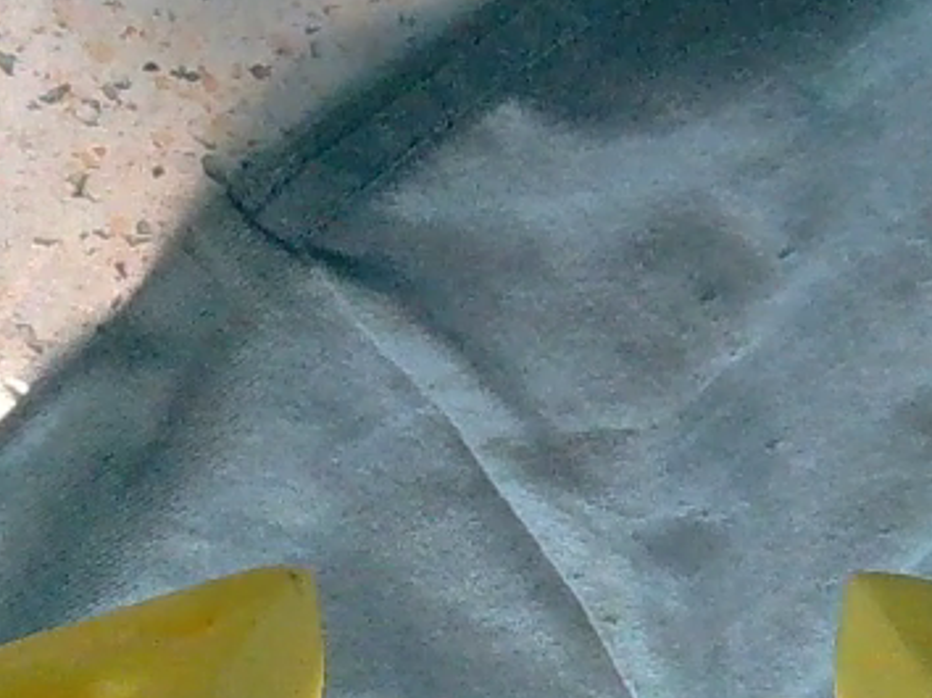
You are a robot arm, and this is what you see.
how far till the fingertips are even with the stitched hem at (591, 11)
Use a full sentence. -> The axial distance from the jaws to the stitched hem at (591, 11) is 6.5 cm.
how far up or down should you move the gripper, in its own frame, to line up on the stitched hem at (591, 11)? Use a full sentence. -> The up/down move of the end effector in its own frame that lines it up with the stitched hem at (591, 11) is 3.9 cm up.
